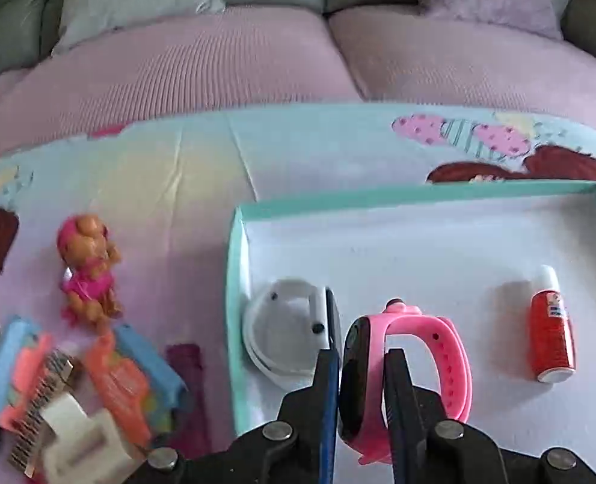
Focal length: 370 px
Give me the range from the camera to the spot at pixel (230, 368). 157 millimetres
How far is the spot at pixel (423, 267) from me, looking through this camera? 220 millimetres
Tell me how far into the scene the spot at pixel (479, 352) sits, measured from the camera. 181 millimetres
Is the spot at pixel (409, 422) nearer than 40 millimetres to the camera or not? no
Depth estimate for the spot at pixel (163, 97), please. 419 millimetres
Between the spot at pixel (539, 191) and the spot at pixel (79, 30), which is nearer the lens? the spot at pixel (539, 191)
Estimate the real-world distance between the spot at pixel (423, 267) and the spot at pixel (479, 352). 64 millimetres
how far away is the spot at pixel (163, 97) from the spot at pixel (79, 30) 470 millimetres
